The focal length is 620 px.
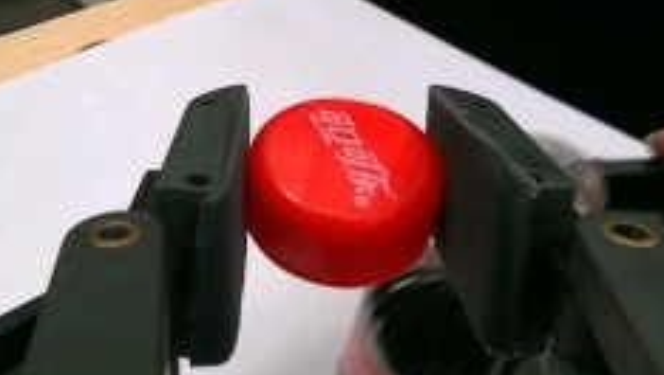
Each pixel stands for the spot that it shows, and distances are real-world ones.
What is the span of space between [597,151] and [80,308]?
1.631 feet

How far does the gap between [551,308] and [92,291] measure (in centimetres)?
5.7

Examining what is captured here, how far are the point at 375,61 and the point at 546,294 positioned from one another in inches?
19.05

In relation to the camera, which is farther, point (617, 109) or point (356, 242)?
point (617, 109)

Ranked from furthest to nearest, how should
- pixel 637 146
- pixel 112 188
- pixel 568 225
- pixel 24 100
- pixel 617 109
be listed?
pixel 617 109, pixel 637 146, pixel 24 100, pixel 112 188, pixel 568 225

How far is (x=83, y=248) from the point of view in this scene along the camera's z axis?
69mm

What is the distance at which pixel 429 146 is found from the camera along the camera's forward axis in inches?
4.13

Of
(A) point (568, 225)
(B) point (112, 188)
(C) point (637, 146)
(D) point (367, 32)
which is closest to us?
(A) point (568, 225)

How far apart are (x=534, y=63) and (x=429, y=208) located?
104.0 cm

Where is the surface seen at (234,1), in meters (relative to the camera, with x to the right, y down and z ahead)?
(-0.097, -0.184, 0.592)

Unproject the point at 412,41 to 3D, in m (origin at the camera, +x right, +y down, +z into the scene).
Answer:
(0.076, -0.140, 0.583)

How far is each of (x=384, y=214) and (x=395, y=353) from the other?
0.082m

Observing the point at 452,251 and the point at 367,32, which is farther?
the point at 367,32

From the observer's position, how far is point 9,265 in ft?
1.151

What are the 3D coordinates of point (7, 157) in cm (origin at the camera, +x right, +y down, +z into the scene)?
(-22.3, -2.0, 40.9)

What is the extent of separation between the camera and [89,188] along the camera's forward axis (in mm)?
400

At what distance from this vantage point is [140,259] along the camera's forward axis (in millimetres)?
68

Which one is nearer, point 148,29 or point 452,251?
point 452,251

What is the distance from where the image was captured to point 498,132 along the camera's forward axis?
9.2cm

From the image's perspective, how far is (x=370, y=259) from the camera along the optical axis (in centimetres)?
9.3

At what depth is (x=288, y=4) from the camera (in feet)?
1.974

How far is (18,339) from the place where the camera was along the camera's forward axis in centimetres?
7.1

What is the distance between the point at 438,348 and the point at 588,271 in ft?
0.313
